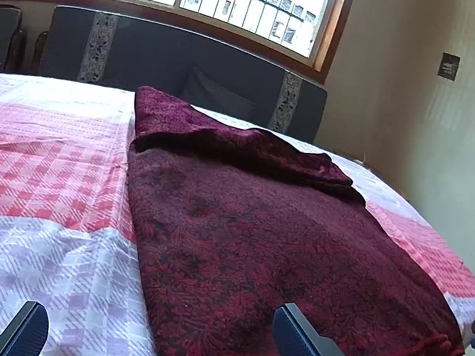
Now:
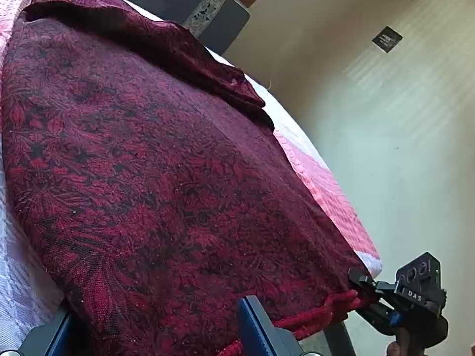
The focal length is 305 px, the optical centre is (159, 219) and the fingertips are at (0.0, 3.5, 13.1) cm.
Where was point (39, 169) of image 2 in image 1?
[165, 272]
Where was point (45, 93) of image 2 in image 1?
[165, 212]
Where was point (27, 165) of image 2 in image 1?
[158, 267]
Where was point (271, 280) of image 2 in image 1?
[362, 333]
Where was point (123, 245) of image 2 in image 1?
[219, 322]
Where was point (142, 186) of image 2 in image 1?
[241, 278]
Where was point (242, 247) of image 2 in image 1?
[335, 310]
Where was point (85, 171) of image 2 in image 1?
[196, 275]
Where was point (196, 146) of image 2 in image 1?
[290, 235]
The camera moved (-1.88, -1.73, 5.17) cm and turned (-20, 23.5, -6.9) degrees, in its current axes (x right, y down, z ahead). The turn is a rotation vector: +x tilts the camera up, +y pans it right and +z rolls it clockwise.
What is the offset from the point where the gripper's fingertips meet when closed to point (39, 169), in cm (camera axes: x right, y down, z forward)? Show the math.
Same point in image 1: (165, 272)
Lens distortion: too large to triangulate
Estimated depth ≈ 12.4 cm
Right of the camera ≈ -5.2 cm
Down from the camera ≈ -2.2 cm
From the fingertips = (right, down, depth) − fingertips = (-5.2, -2.2, 12.4) − (0.0, 3.5, 13.1) = (-5.2, -5.7, -0.7) cm
Would the fingertips close on that exact spot? no
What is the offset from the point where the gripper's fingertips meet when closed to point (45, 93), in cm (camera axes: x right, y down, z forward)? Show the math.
Same point in image 1: (165, 212)
Lens distortion: too large to triangulate
Estimated depth ≈ 16.1 cm
Right of the camera ≈ -6.8 cm
Down from the camera ≈ -7.6 cm
From the fingertips = (right, down, depth) − fingertips = (-6.8, -7.6, 16.1) − (0.0, 3.5, 13.1) = (-6.8, -11.1, 3.0) cm
Would the fingertips close on that exact spot? no
